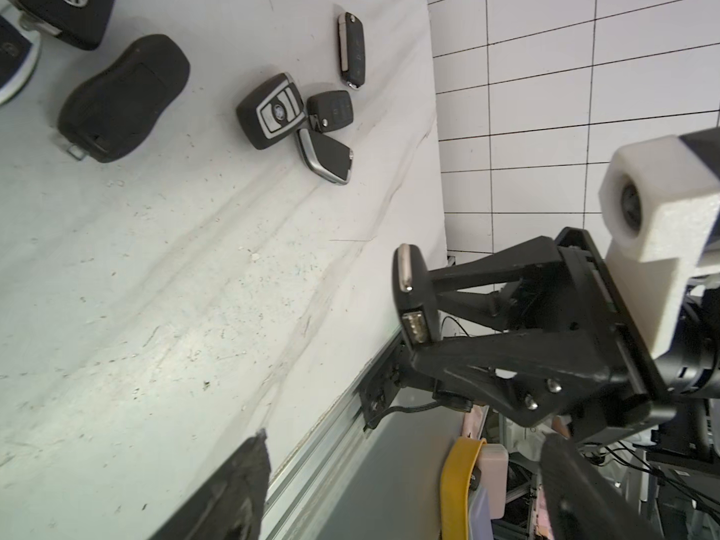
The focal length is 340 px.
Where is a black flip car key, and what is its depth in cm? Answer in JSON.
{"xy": [113, 107], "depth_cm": 17.2}
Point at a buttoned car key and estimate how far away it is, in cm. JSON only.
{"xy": [330, 104], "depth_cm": 33.5}
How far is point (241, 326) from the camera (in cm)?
27.0
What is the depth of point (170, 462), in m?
0.225
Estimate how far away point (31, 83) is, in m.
0.159
